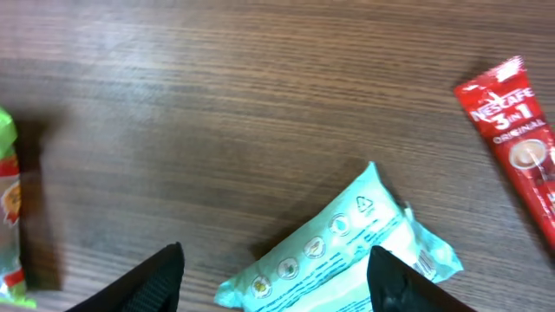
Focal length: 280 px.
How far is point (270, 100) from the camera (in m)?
0.186
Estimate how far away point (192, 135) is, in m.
0.193
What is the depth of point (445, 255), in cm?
16.7
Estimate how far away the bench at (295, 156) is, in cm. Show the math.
Physical span: about 32.5 cm
Edge pixels: (21, 156), (490, 156)
Apparent span = 490 - 21 = 469 px
Distance from the camera = focal length * physical span / apparent span = 280 * 32.5 / 469 = 19.4 cm
